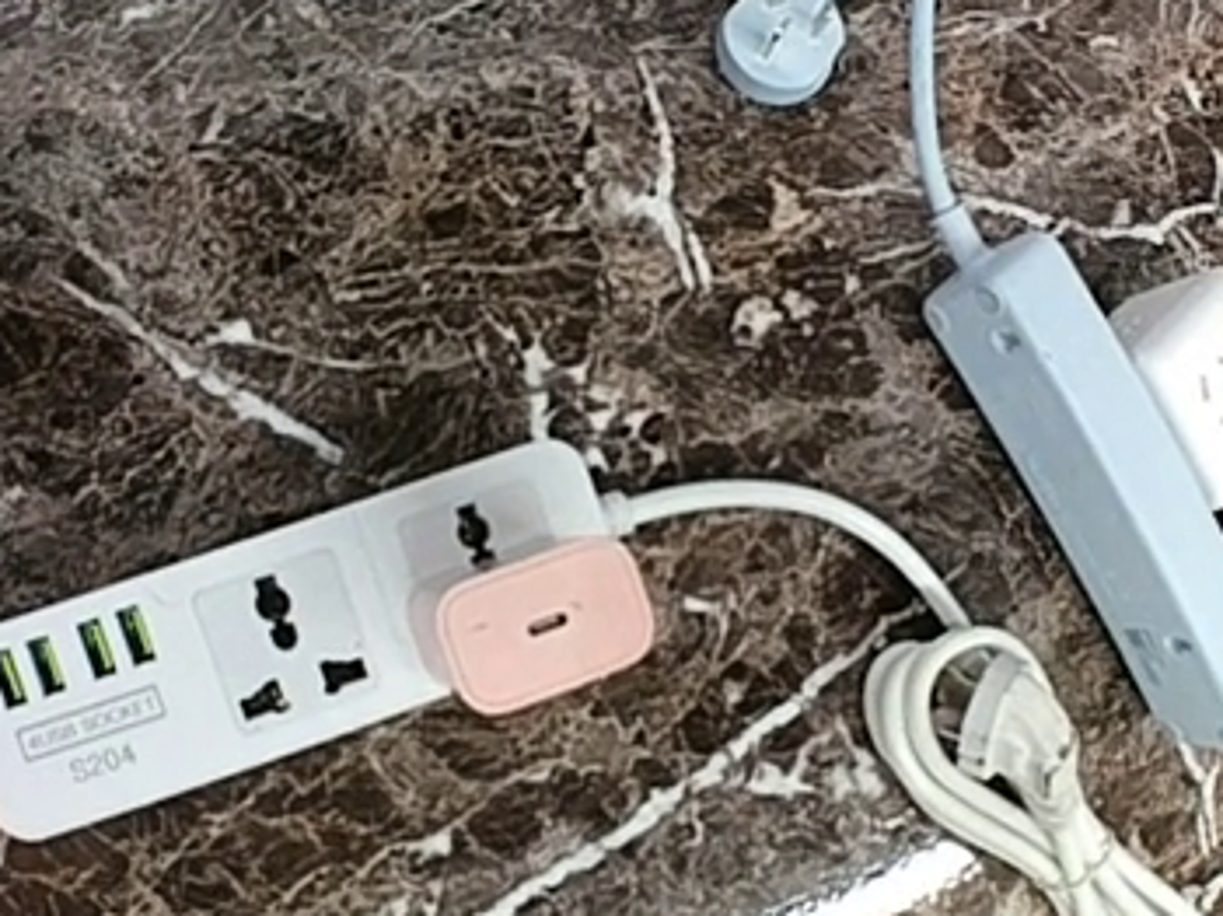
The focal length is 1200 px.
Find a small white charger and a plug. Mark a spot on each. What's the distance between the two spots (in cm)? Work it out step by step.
Small white charger: at (1214, 361), depth: about 32.0 cm
Plug: at (780, 43), depth: about 33.5 cm
Gap across the image: about 15.8 cm
Depth gap = 33.5 - 32.0 = 1.5 cm
Distance = sqrt(gap across the image^2 + depth gap^2) = sqrt(15.8^2 + 1.5^2) = 15.9 cm
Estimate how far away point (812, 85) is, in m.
0.340
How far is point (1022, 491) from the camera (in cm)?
36.0
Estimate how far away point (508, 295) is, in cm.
31.9
